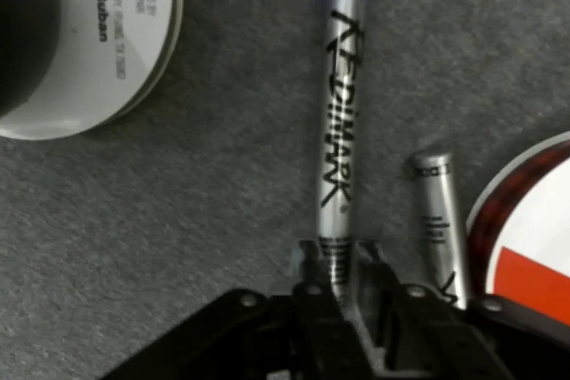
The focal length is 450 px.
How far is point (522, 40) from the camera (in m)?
0.167
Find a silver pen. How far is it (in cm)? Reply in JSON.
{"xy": [343, 44], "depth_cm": 15.6}
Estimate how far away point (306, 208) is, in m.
0.183
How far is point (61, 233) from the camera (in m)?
0.187
